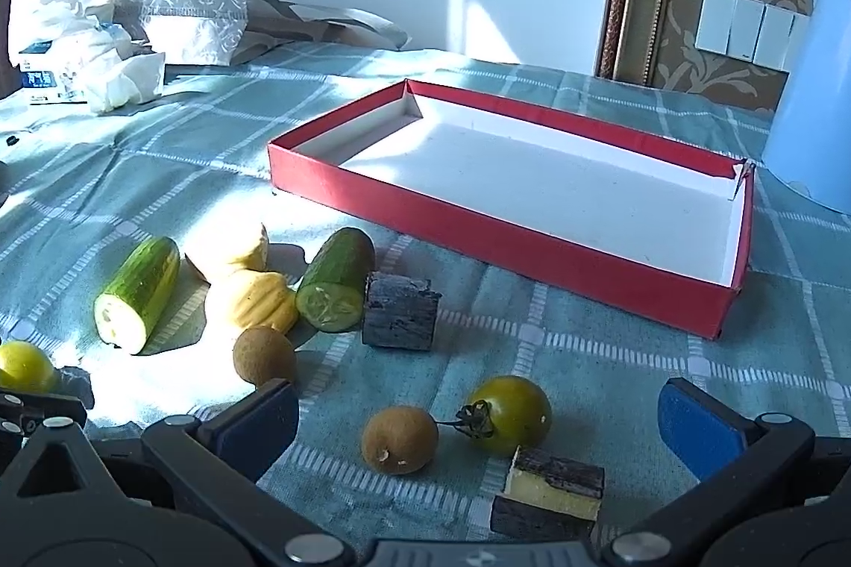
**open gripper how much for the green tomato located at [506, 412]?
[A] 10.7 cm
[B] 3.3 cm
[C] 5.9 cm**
B

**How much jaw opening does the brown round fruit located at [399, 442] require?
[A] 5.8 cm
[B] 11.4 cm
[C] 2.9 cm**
C

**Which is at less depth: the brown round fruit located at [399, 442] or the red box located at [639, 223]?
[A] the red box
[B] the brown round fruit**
B

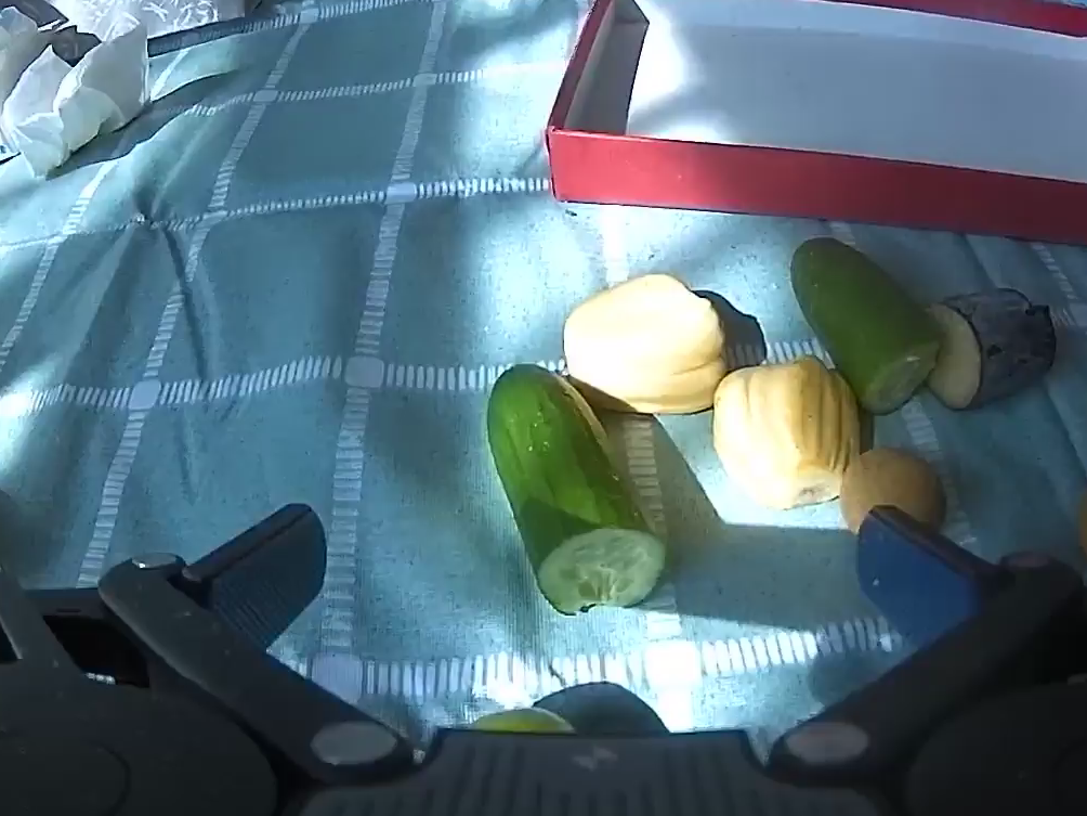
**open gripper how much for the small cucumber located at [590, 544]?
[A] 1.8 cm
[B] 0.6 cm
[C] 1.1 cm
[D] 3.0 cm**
D

